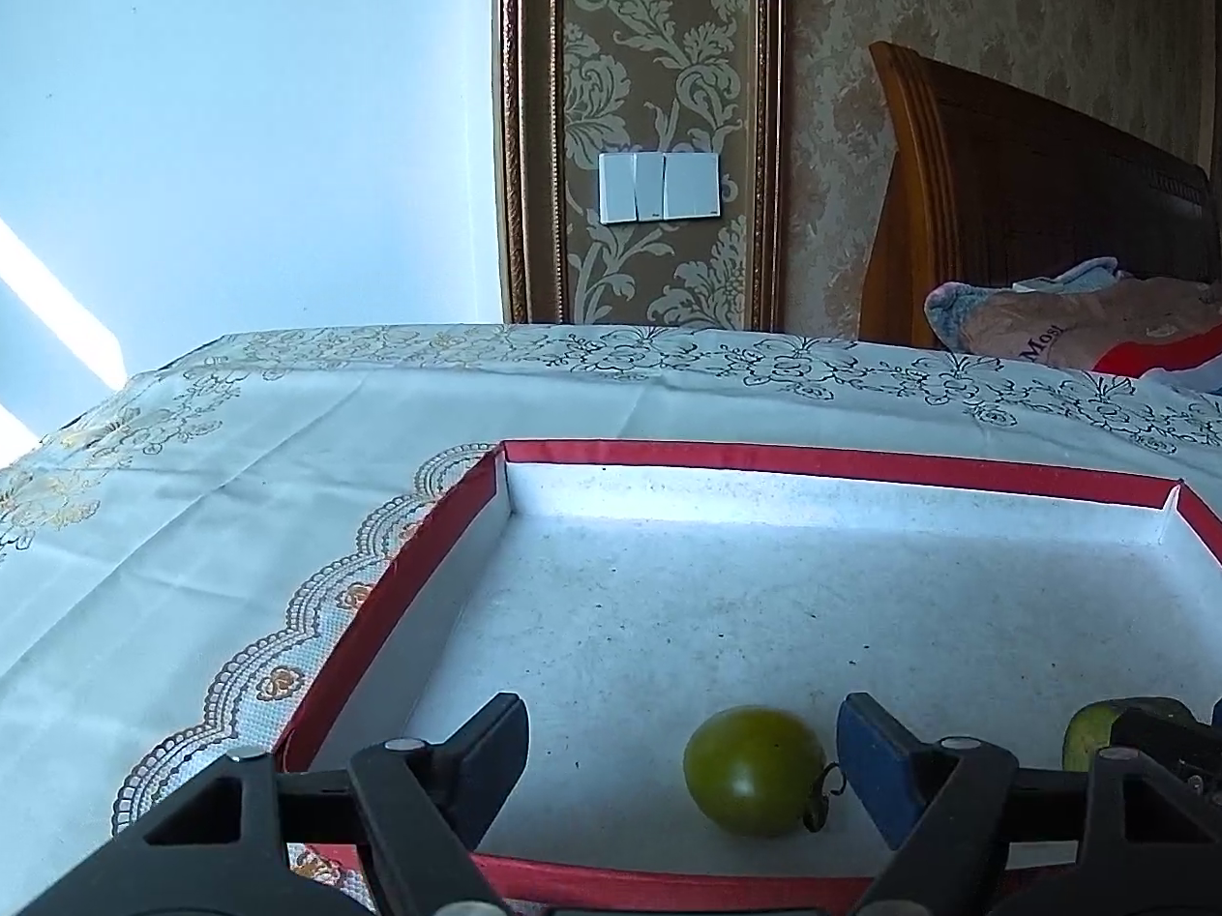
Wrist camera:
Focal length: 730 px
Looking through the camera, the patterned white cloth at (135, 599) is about twenty-five centimetres away.
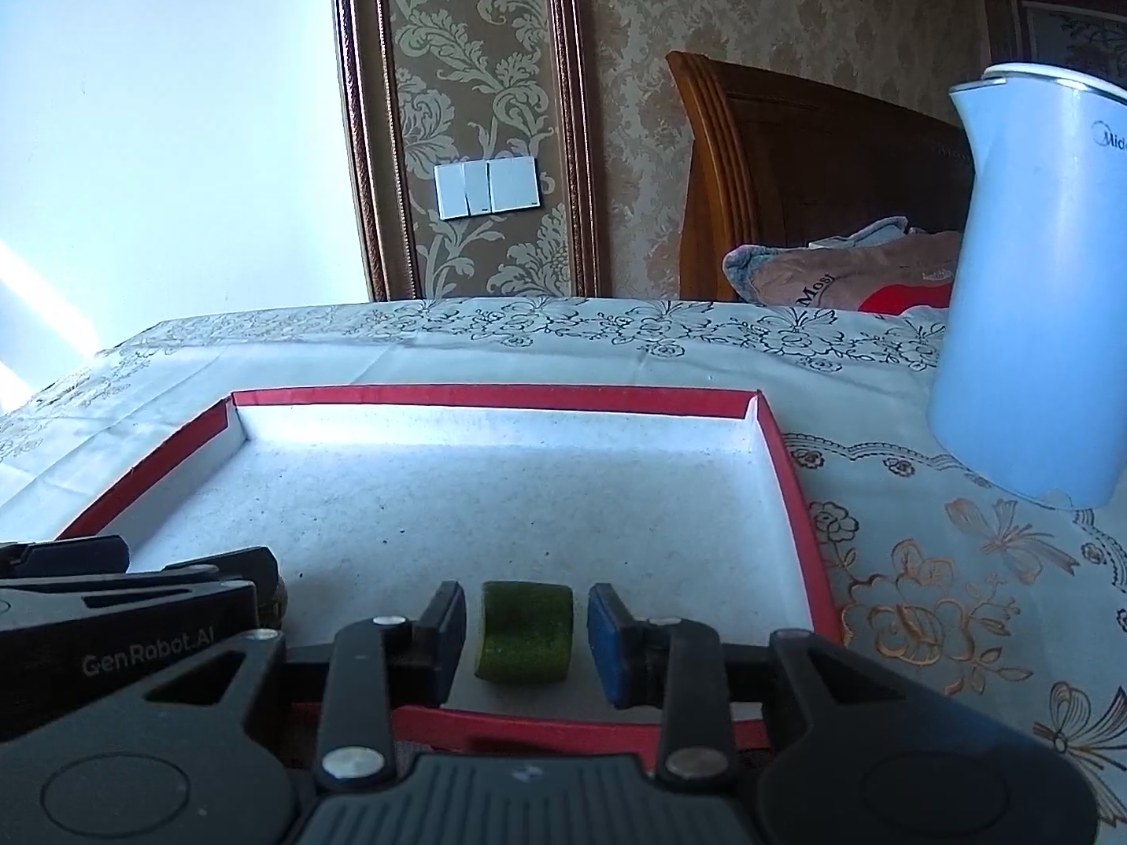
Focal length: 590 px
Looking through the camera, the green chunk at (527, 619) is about seventeen centimetres away.
